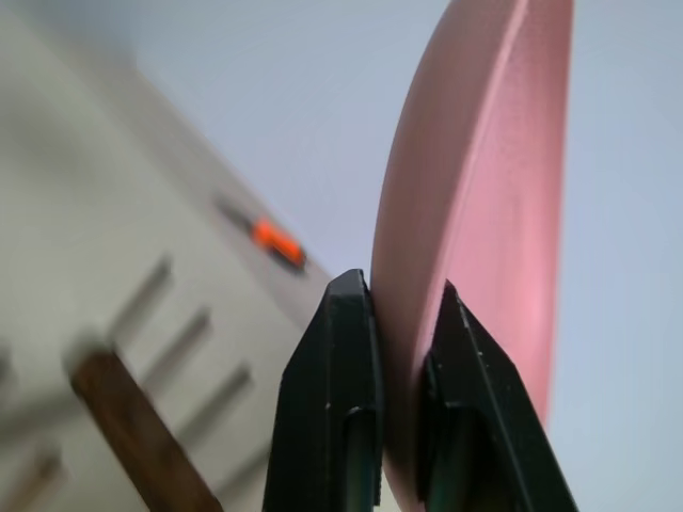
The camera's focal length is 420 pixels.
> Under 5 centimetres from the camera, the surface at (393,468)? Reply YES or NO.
NO.
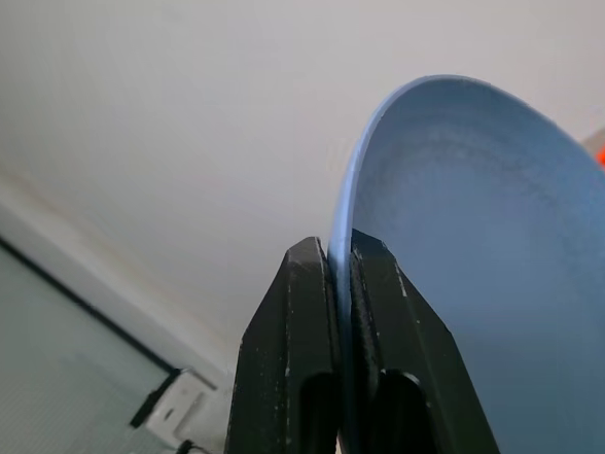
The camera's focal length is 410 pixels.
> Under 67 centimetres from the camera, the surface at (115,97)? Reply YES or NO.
NO.
